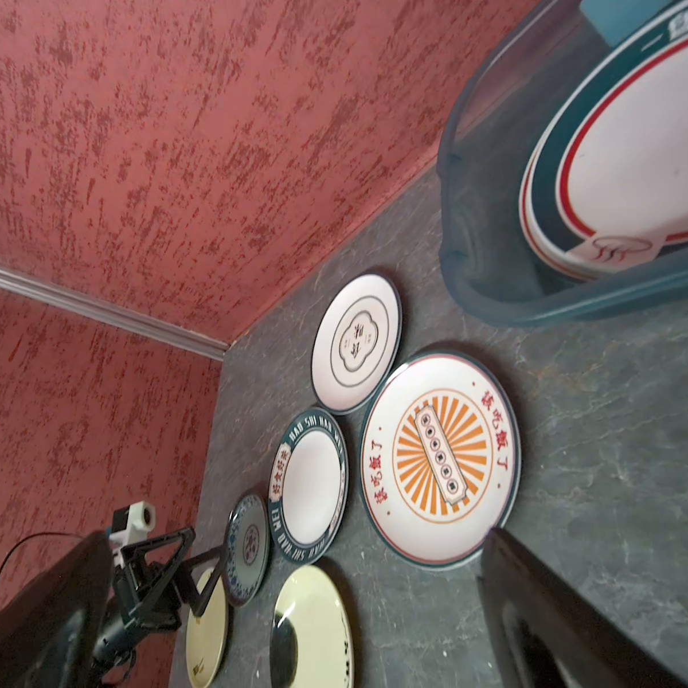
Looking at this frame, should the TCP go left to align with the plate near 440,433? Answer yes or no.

no

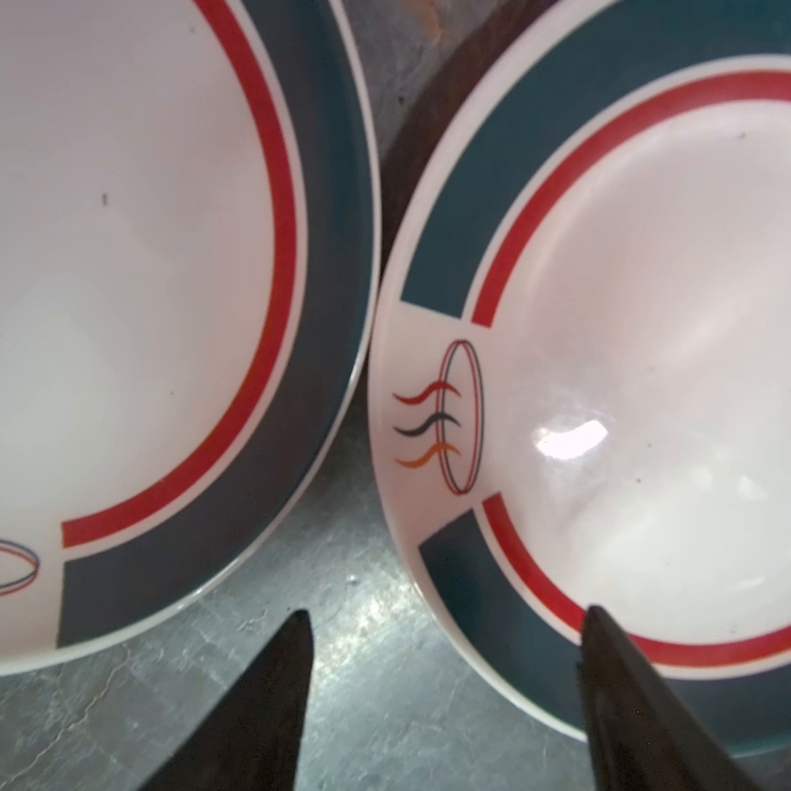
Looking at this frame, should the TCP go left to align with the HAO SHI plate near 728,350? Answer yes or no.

no

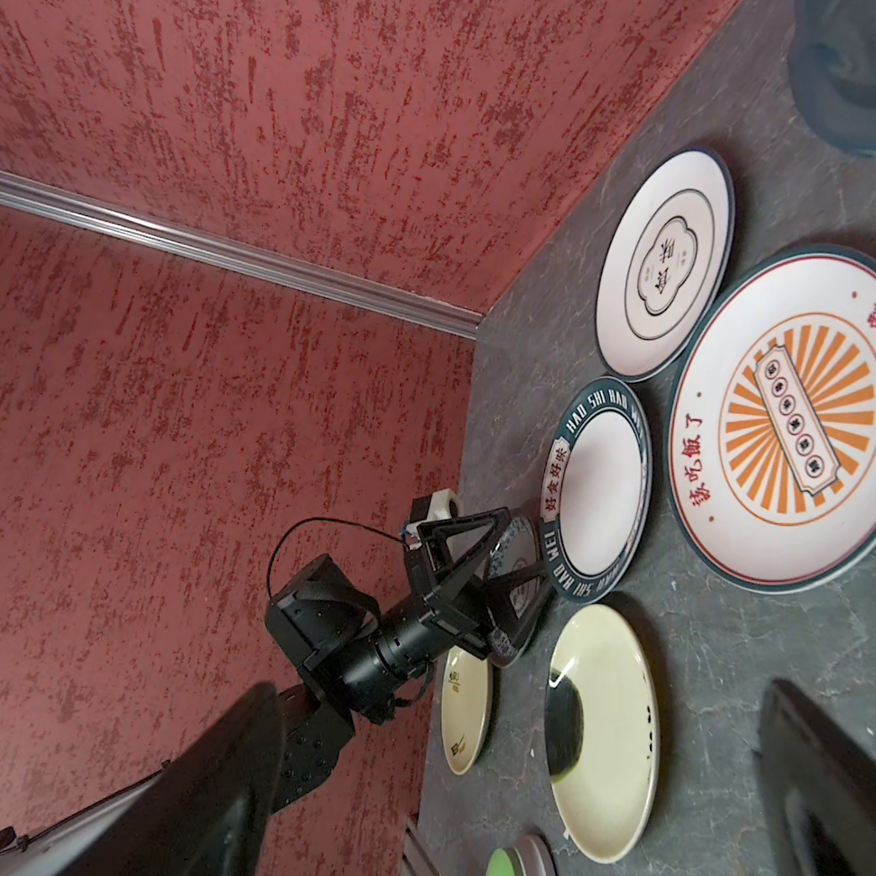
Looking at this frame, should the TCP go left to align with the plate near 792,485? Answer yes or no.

no

